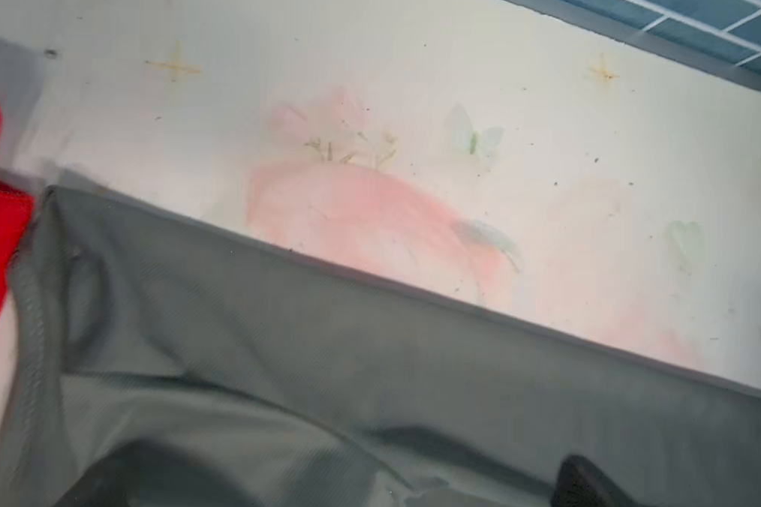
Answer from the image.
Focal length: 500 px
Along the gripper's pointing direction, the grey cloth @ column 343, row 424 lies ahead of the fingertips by 4.9 inches.
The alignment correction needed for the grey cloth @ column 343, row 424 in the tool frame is 0.2 inches to the right and 5.3 inches down.
